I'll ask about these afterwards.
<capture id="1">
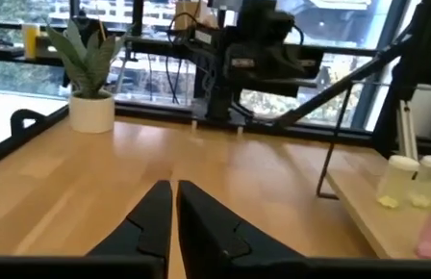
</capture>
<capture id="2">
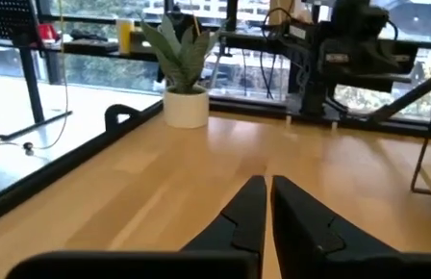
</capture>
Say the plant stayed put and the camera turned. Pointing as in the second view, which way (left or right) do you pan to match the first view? right
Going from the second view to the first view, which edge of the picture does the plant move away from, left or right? right
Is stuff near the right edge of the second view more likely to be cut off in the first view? no
